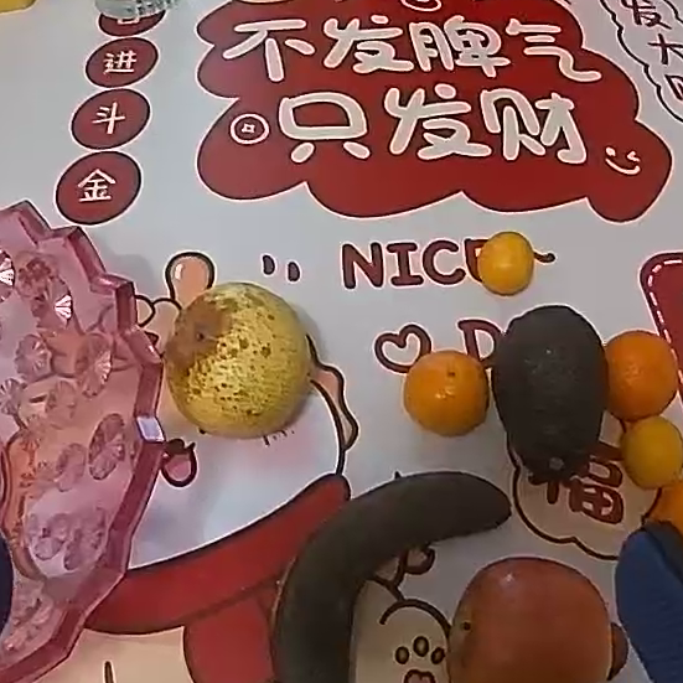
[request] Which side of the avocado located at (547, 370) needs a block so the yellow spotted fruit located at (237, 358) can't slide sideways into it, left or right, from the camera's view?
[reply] left
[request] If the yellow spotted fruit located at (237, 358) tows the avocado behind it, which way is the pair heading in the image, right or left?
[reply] left
